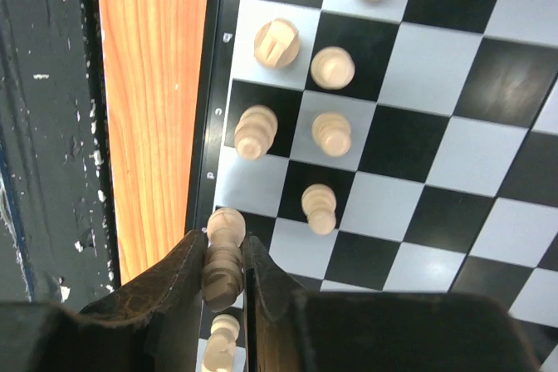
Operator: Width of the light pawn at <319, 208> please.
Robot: 1.5cm
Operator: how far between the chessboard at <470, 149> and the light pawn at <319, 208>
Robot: 7.1cm
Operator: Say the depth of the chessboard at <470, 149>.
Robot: 15.4cm
